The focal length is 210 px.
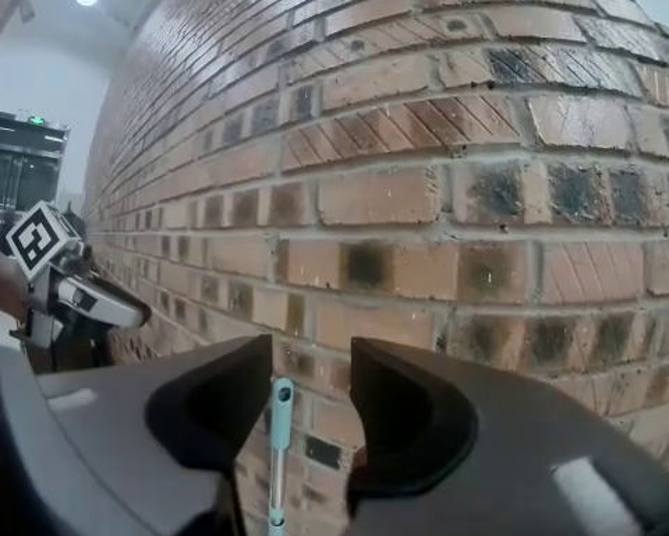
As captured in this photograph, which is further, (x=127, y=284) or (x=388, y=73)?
(x=127, y=284)

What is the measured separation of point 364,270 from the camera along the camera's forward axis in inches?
7.49

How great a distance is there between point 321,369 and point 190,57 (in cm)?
75.8

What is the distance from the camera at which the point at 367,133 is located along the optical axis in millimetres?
175

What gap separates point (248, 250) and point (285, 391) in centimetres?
17.3

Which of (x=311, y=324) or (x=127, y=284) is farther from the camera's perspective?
(x=127, y=284)

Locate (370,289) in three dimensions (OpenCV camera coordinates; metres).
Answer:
(0.032, 0.020, 0.190)

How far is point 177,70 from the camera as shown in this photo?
0.342 m

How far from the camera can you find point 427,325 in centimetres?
17.3

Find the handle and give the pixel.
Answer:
(280, 459)

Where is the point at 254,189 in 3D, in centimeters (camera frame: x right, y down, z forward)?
(-9.9, -9.7, 23.7)

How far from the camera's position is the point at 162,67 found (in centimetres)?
40.4

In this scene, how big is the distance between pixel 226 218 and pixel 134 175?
0.571 metres

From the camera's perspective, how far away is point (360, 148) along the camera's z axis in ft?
0.588

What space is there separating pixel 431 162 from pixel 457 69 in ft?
0.335

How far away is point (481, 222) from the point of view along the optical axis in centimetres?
14.8

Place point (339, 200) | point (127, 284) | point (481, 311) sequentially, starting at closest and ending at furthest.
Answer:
1. point (481, 311)
2. point (339, 200)
3. point (127, 284)

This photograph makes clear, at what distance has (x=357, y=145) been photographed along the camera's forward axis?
0.180 m
